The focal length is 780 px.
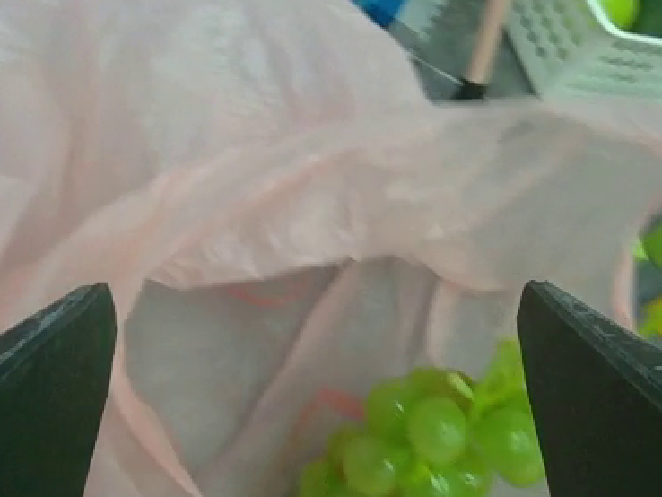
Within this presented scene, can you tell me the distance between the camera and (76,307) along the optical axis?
0.129 m

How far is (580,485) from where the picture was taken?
4.61 inches

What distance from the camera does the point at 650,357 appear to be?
4.13 inches

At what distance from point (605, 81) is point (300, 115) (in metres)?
0.342

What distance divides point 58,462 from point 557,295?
0.086 metres

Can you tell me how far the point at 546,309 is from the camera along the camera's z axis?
13.4cm

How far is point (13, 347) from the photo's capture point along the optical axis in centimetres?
10.9

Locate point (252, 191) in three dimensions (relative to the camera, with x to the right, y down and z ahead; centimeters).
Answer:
(-2.4, -1.7, 23.4)

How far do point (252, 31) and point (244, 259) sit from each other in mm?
101

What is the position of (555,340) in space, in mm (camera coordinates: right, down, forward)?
(37, 15, 128)

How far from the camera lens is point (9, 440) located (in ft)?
0.327

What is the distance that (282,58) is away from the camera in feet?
0.976

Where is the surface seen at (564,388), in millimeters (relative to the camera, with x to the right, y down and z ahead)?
(37, 22, 124)

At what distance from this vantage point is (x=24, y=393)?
104 millimetres

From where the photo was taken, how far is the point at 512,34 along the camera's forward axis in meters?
0.585
